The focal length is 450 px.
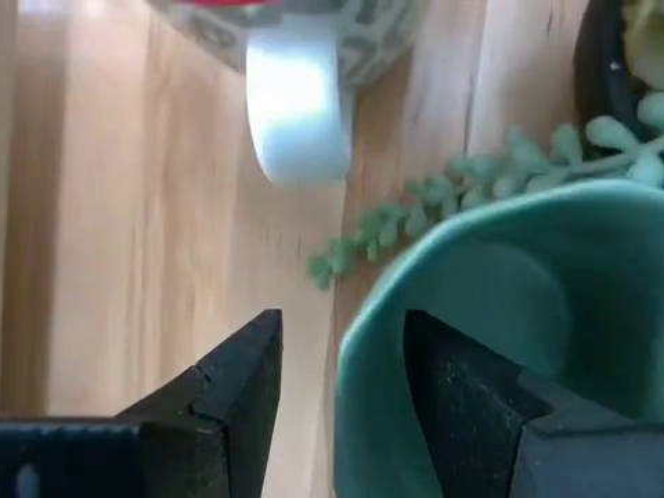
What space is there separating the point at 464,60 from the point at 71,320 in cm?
19.3

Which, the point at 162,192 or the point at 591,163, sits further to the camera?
the point at 162,192

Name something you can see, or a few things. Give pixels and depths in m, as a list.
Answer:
- glossy teal ceramic mug (555,332): 0.160 m

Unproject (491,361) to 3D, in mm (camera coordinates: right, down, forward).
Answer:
(28, 20, 79)

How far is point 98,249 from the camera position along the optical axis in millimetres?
187

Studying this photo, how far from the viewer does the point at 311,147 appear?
0.282ft

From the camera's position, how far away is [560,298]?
15.9 centimetres

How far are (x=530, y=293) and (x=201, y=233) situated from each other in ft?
0.418

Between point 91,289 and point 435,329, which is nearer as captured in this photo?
point 435,329

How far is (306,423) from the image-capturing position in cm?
18.1

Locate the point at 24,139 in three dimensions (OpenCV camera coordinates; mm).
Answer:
(-135, -48, 188)

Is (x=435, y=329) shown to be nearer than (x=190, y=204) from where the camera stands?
Yes

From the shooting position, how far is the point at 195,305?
0.603ft

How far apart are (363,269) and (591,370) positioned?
0.082 metres

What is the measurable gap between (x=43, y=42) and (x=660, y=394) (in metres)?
0.251

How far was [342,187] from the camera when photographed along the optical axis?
17.4cm

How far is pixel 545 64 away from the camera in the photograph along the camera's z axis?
0.537 ft

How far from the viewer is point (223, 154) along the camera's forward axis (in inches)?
7.05
